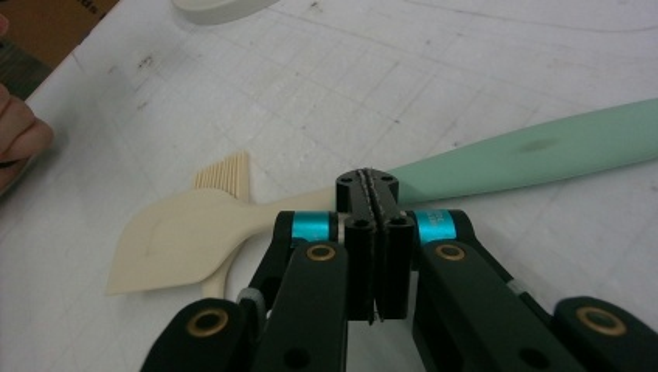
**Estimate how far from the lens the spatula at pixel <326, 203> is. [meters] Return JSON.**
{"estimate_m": 0.107}

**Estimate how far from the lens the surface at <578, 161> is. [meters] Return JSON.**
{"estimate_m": 0.090}

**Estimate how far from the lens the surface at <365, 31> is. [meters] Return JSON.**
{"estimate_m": 0.161}

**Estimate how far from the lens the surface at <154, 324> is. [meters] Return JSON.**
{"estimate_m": 0.138}

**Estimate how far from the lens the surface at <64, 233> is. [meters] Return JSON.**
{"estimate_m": 0.206}

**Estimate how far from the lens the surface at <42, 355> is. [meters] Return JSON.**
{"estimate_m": 0.163}

